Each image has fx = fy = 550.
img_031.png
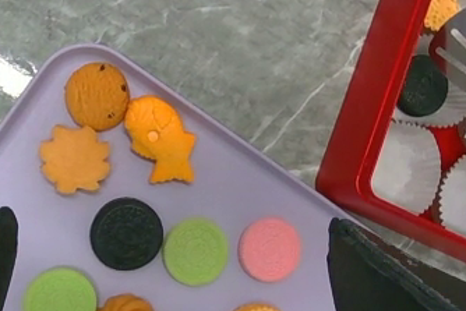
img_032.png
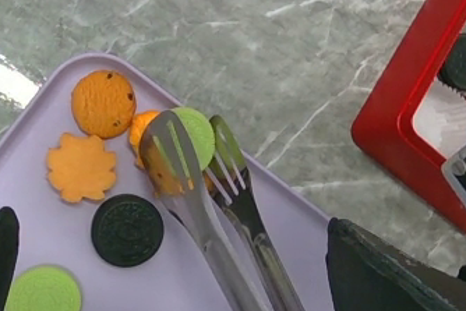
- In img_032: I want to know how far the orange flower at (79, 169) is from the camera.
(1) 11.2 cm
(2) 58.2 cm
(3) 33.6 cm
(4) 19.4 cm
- 3
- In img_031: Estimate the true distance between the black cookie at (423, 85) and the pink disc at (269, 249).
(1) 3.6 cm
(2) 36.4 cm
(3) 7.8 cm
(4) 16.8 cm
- 4
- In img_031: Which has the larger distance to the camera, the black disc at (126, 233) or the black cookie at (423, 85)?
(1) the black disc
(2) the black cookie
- 2
